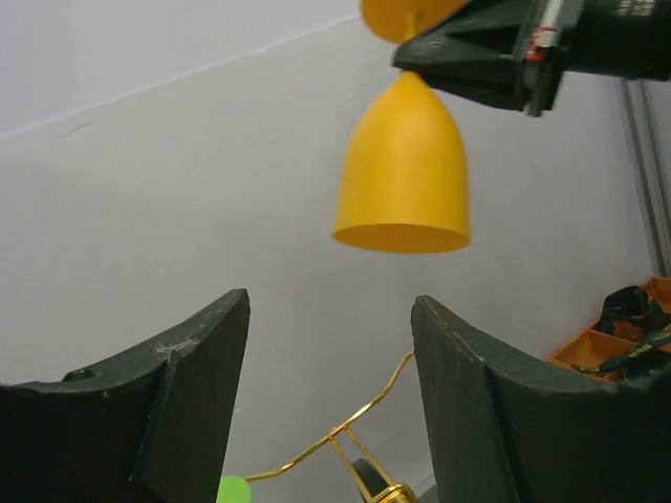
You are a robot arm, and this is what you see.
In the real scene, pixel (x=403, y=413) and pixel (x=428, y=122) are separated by 424 millimeters, point to point.
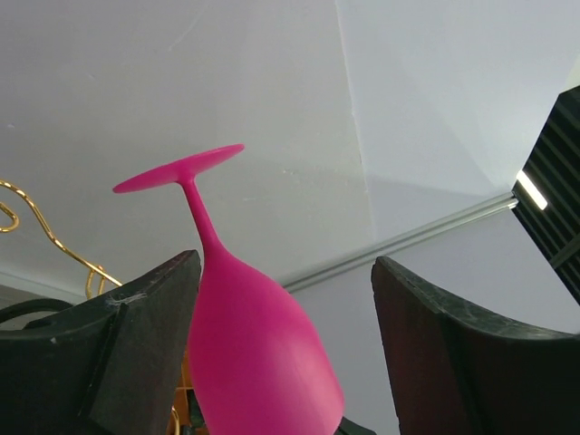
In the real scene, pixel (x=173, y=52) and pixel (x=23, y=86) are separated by 141 millimeters, point to point.
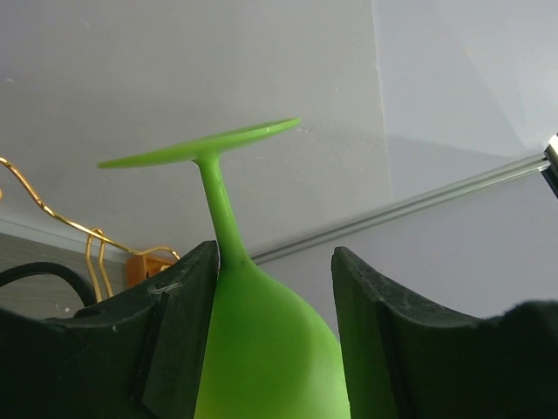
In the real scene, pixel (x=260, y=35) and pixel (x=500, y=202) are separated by 732 millimeters, point to point.
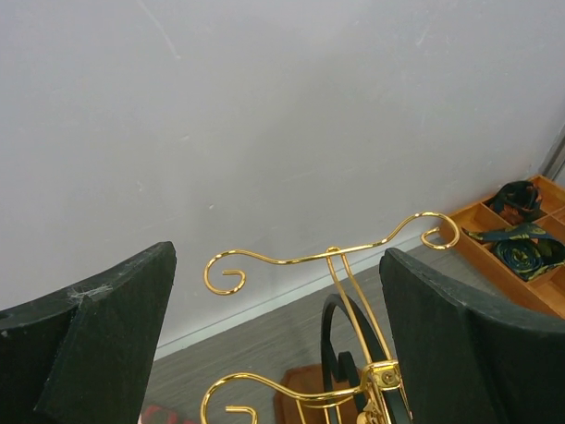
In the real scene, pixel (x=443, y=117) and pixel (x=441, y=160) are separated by 87 millimeters, point to point.
